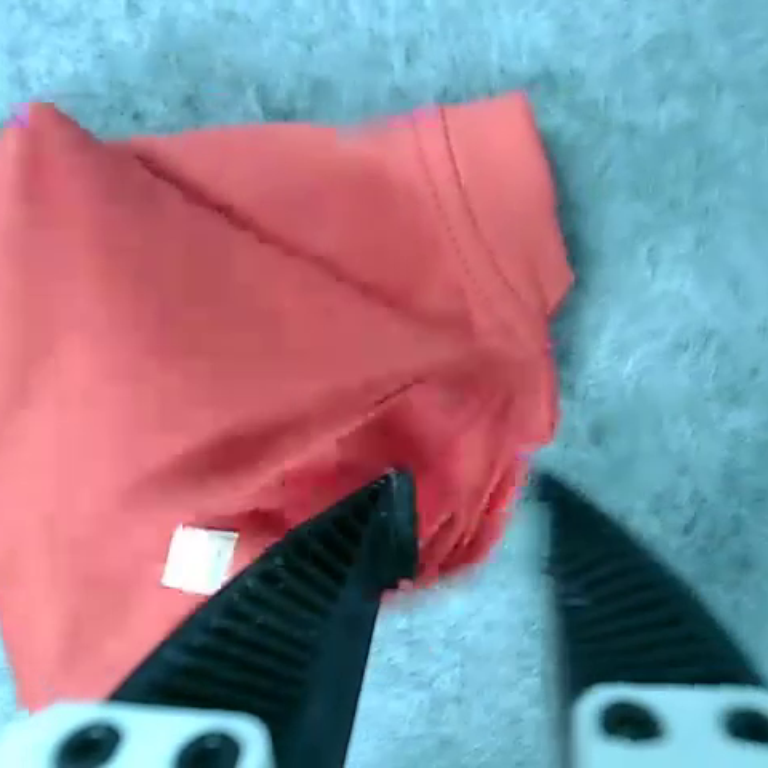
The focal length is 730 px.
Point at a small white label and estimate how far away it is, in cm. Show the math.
Location: (196, 559)
Endpoints: (167, 553), (233, 566)
Span in the image = √((233 - 167)² + (566 - 553)²) = 67 px
True span ≈ 1.6 cm
Depth = focal length × true span / span in the image = 730 × 1.6 / 67 = 17.4 cm
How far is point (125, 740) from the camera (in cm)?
7.2
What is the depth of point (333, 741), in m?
0.09
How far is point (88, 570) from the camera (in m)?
0.17
